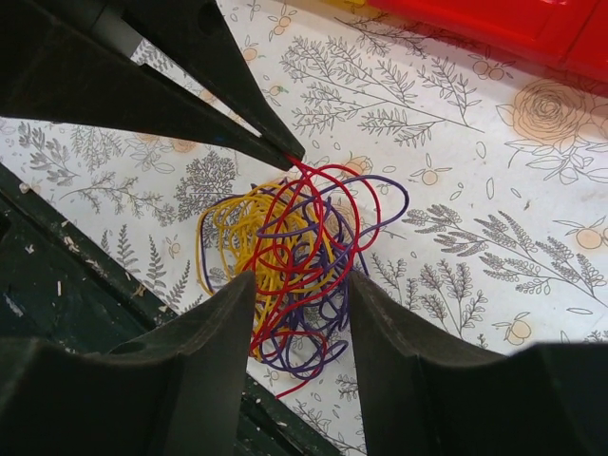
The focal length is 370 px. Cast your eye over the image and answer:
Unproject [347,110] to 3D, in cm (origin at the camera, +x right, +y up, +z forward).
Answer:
(2.9, 8.3, 25.6)

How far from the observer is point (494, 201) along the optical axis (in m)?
0.215

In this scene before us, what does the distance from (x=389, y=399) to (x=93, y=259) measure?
30.5 centimetres

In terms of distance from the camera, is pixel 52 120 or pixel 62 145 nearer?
pixel 52 120

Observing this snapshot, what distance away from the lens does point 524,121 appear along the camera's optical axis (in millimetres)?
217

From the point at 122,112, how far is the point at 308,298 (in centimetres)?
15.1

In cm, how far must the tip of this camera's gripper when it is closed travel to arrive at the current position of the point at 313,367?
10.3

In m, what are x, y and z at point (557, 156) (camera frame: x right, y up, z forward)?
(0.143, 0.043, 0.208)

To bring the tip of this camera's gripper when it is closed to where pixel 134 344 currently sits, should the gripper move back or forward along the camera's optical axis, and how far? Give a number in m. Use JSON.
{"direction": "back", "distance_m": 0.071}

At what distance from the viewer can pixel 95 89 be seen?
85 millimetres

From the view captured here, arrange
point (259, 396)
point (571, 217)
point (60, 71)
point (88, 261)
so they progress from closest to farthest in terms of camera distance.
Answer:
point (60, 71)
point (571, 217)
point (259, 396)
point (88, 261)

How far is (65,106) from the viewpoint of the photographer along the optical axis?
0.081m

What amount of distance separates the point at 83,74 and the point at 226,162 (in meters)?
0.202

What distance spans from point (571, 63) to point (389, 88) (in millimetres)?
101

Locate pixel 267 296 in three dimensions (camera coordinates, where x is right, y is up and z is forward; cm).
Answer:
(-2.2, -3.9, 22.3)

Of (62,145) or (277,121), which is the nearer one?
(277,121)

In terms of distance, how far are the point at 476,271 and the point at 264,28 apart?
239 mm

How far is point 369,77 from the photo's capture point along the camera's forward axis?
255 mm

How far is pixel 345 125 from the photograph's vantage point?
254 millimetres

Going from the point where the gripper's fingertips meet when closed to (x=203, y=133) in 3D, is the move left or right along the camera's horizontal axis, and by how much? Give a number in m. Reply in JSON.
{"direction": "left", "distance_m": 0.032}

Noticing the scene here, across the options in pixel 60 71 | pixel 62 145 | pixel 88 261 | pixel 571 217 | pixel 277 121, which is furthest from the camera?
pixel 62 145

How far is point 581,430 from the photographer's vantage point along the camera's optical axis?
0.032 meters

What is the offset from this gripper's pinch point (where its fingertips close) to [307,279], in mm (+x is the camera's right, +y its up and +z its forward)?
(3, -8, 63)

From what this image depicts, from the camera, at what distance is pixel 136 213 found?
301mm

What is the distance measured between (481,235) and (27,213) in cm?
39.5

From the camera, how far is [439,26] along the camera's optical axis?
218mm

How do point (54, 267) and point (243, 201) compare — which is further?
point (54, 267)
